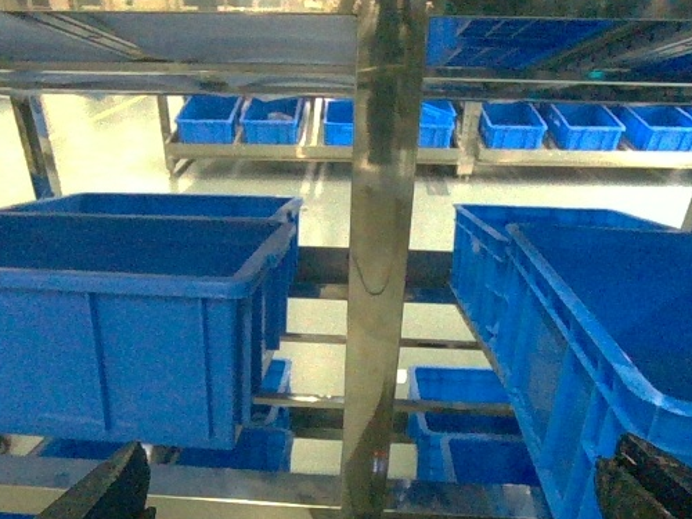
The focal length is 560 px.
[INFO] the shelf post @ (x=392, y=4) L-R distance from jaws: 0.024 meters right
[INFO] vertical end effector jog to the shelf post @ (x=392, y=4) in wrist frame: 0.066 meters up
